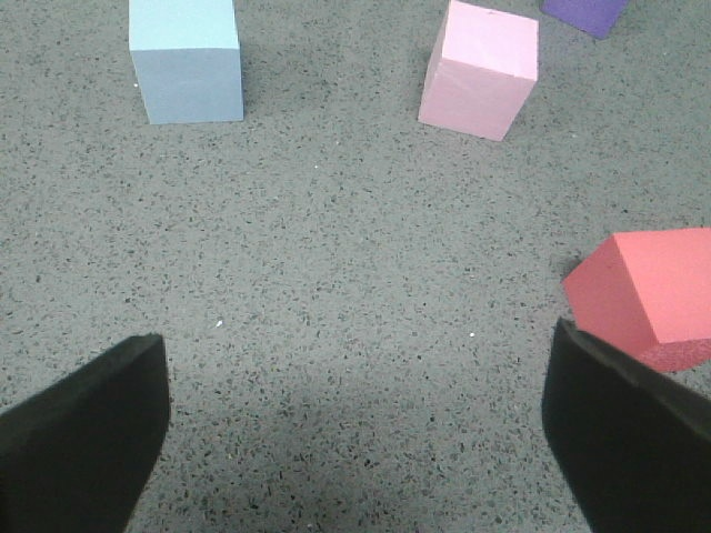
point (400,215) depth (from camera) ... 34.8 cm
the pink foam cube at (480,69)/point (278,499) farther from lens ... The pink foam cube at (480,69)
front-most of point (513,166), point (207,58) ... Point (207,58)
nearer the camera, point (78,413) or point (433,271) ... Point (78,413)
